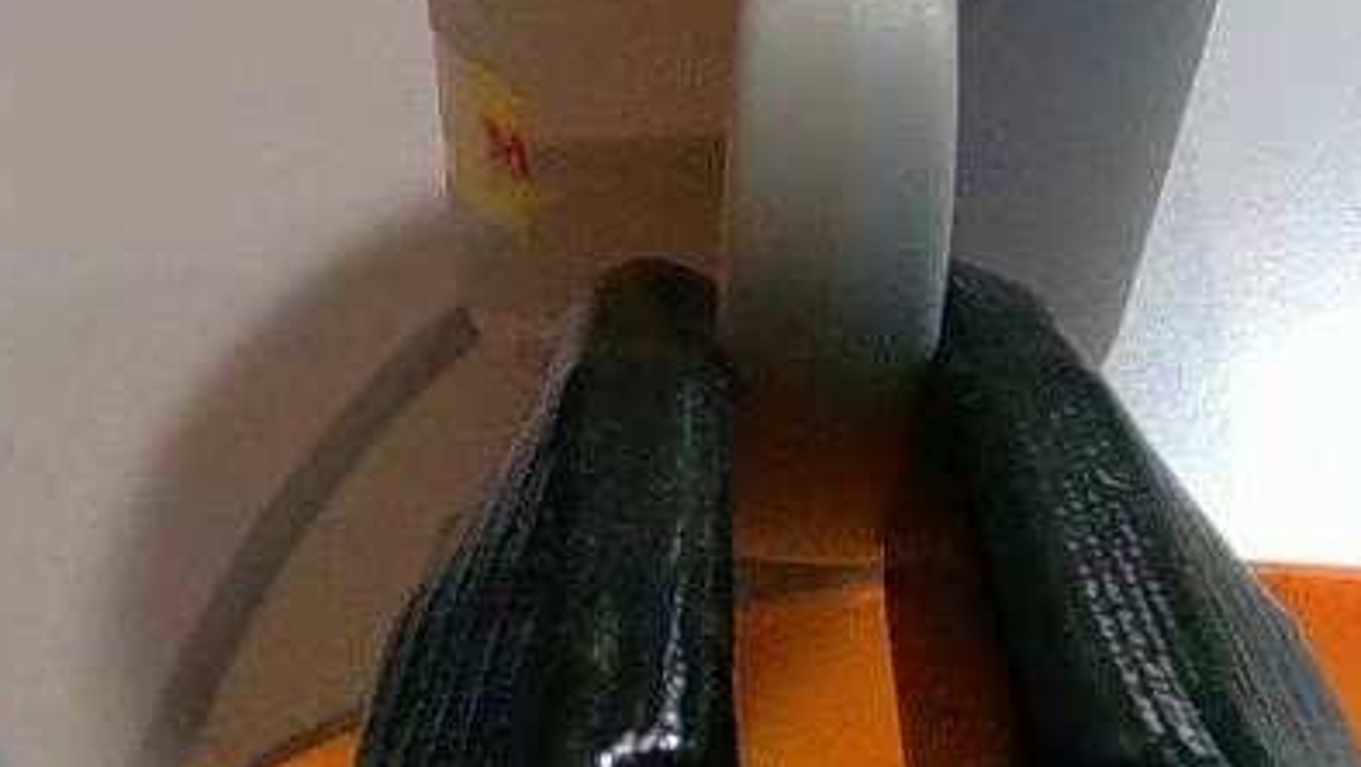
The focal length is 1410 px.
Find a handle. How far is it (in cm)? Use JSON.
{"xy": [851, 77], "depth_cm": 7.8}
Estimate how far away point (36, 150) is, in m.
0.212
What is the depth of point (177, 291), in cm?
19.0
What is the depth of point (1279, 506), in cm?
15.4
